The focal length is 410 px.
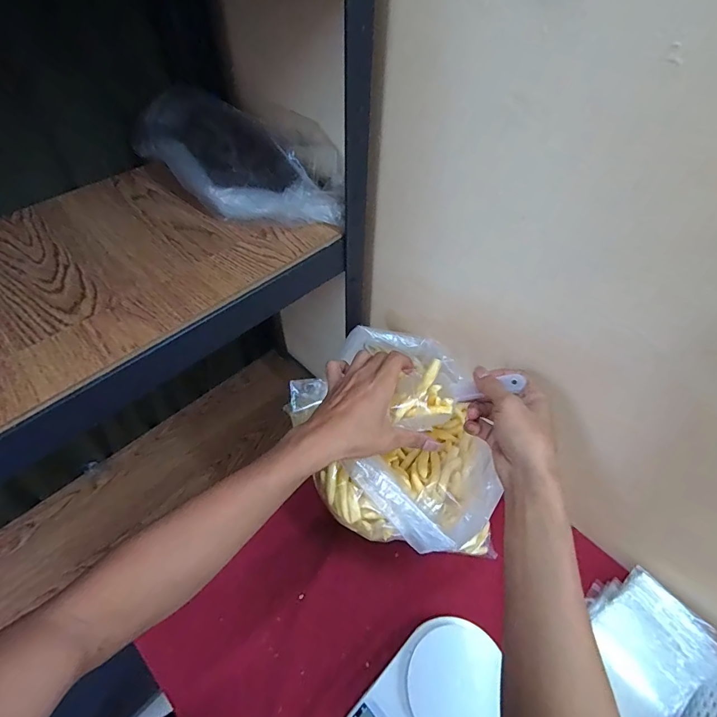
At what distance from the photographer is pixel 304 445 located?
36.6cm

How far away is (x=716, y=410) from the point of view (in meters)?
0.351

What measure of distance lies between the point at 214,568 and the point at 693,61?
0.493 metres

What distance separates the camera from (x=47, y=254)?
45.3 cm

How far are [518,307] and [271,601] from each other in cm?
46.4

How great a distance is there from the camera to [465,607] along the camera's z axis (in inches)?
19.80

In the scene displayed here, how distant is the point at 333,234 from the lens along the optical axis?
0.479 metres

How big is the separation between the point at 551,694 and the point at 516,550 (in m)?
0.092

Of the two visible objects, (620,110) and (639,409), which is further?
(639,409)

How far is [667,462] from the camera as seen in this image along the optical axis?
1.351 ft

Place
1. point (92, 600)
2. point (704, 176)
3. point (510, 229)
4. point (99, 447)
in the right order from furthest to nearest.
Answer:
point (99, 447) → point (510, 229) → point (92, 600) → point (704, 176)

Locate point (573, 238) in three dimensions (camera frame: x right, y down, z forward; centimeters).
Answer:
(18.5, -10.3, 34.8)

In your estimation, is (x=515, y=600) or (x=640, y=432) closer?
(x=515, y=600)

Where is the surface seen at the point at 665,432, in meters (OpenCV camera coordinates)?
(0.297, 0.071, 0.392)

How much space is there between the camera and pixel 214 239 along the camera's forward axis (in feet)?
1.578

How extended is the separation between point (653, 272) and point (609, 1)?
7.18 inches

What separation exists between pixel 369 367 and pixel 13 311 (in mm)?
355

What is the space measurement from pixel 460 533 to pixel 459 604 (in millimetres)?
165

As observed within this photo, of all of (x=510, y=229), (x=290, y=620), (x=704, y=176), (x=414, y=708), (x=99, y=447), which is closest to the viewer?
(x=704, y=176)

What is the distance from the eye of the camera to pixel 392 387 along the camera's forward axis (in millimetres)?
408

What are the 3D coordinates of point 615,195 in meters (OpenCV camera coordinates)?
(0.193, -0.123, 0.306)

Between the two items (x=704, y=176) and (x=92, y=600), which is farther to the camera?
(x=92, y=600)

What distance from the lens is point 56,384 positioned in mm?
341
